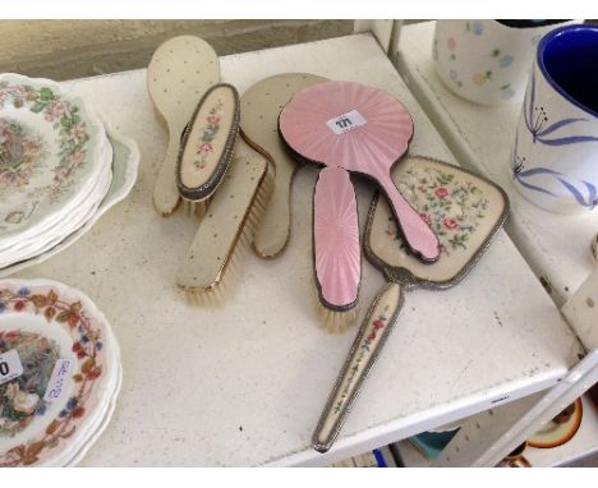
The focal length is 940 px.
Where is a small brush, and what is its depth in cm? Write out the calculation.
Location: (336, 248)
Endpoints: (334, 167), (339, 331)
Size in the image = √((339 − 334)² + (331 − 167)²) = 164 px
Real size ≈ 15.1 cm
Distance from the camera = focal length × real size / size in the image = 940 × 15.1 / 164 = 86.5 cm
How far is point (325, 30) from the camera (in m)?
1.315
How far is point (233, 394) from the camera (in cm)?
84.3
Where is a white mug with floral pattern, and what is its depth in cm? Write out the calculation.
Location: (486, 58)
Endpoints: (432, 56), (571, 22)
Size in the image = √((571 − 432)² + (56 − 22)²) = 143 px
Real size ≈ 15.5 cm
Distance from the camera = focal length × real size / size in the image = 940 × 15.5 / 143 = 101.9 cm
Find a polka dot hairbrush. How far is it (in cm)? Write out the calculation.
Location: (178, 101)
Endpoints: (161, 213), (188, 36)
Size in the image = √((188 − 161)² + (213 − 36)²) = 179 px
Real size ≈ 19.5 cm
Distance from the camera = focal length × real size / size in the image = 940 × 19.5 / 179 = 102.4 cm
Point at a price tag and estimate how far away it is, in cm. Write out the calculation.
Location: (346, 122)
Endpoints: (329, 127), (363, 118)
Size in the image = √((363 − 329)² + (127 − 118)²) = 35 px
Real size ≈ 3.7 cm
Distance from the camera = focal length × real size / size in the image = 940 × 3.7 / 35 = 99.4 cm
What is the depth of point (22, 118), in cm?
98.2
